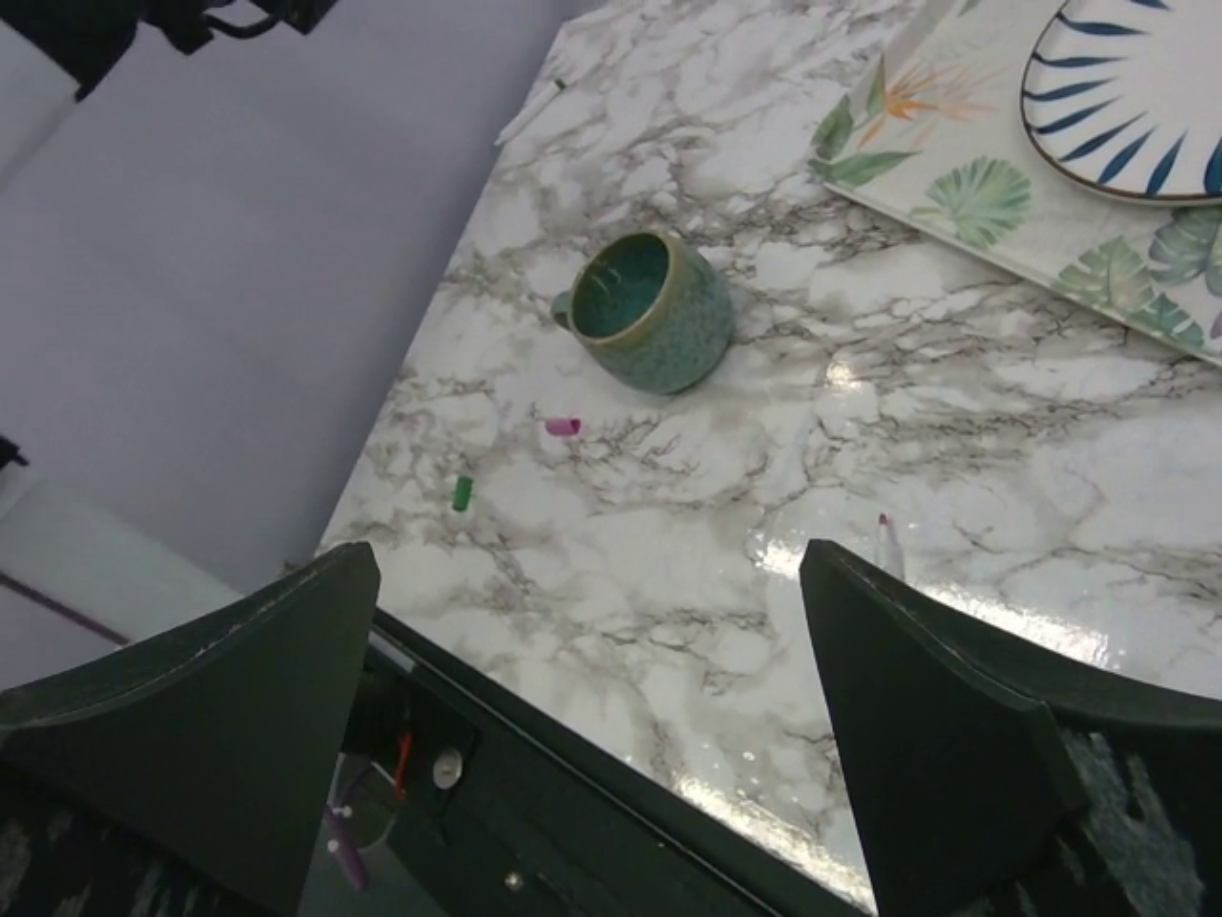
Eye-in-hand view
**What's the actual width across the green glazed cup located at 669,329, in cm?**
11.8

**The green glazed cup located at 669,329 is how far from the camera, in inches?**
19.3

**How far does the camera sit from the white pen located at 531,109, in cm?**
86.5

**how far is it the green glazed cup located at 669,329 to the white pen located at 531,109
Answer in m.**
0.512

